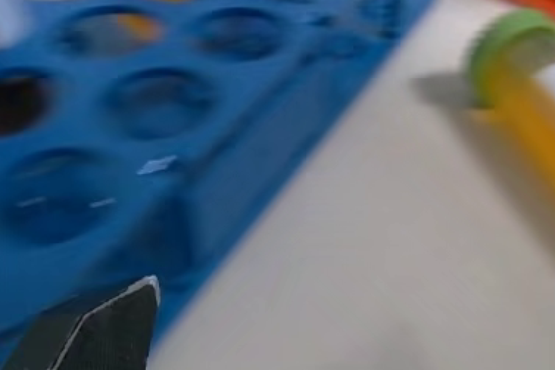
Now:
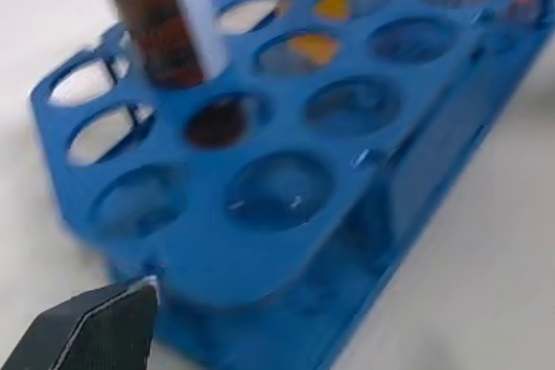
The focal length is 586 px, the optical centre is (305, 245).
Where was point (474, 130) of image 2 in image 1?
[305, 139]
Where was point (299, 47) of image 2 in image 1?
[115, 26]
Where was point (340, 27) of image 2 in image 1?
[164, 8]
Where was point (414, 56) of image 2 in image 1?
[242, 52]
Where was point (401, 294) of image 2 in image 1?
[208, 316]
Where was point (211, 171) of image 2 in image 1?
out of view
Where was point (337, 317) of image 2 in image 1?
hidden
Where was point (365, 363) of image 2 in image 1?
out of view
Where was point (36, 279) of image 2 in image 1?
out of view
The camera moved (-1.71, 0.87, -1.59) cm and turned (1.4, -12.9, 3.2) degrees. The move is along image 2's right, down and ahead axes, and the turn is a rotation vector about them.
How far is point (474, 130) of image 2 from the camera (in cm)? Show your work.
Match in image 1: (305, 139)
Lens distortion: small
Without the rotation = (305, 139) rotated by (-1.4, 12.9, -3.2) degrees = (433, 148)
Disparity in x = 433 - 474 = -41 px
Pixels from centre = 433 - 305 = 128 px
Depth = (focal length × move right - pixels from centre × move ahead) / disparity = (586 × (-1.71) - 128 × (-1.59)) / (-41) = (-1002.06 - (-203.52)) / (-41) = -798.54 / (-41) = 19.5 cm
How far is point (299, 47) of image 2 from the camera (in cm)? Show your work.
Match in image 1: (115, 26)
Lens distortion: small
Without the rotation = (115, 26) rotated by (-1.4, 12.9, -3.2) degrees = (243, 59)
Disparity in x = 243 - 299 = -56 px
Pixels from centre = 243 - 305 = -62 px
Depth = (focal length × move right - pixels from centre × move ahead) / disparity = (586 × (-1.71) - (-62) × (-1.59)) / (-56) = (-1002.06 - 98.58) / (-56) = -1100.64 / (-56) = 19.7 cm
